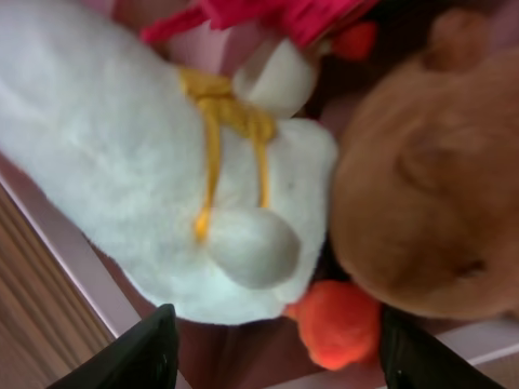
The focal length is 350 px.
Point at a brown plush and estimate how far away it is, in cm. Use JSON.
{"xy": [483, 184], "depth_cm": 8.2}
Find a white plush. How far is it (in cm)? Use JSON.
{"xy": [116, 173], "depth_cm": 7.8}
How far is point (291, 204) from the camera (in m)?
0.11
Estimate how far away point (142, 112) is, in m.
0.08
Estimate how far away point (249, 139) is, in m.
0.10
